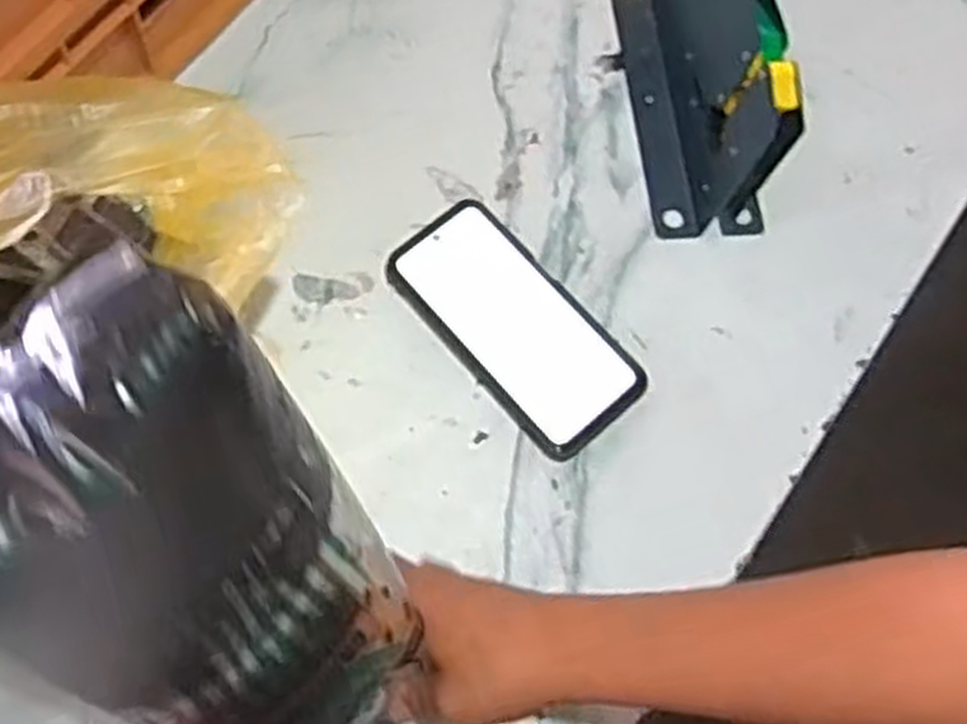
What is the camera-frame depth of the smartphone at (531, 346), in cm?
64.0
